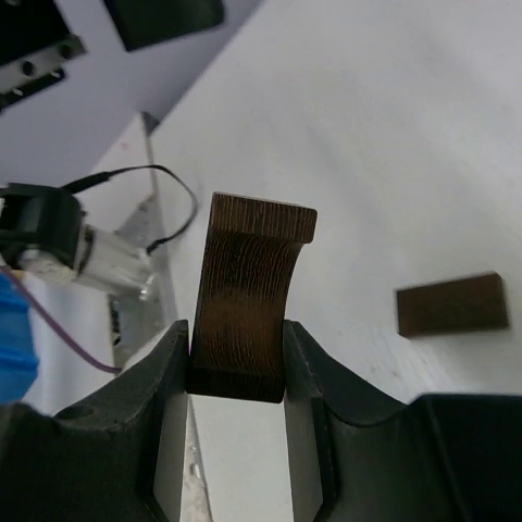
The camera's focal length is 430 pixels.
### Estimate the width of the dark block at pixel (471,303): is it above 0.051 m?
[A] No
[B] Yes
[A] No

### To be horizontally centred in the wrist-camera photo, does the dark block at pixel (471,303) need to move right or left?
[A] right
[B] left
[B] left

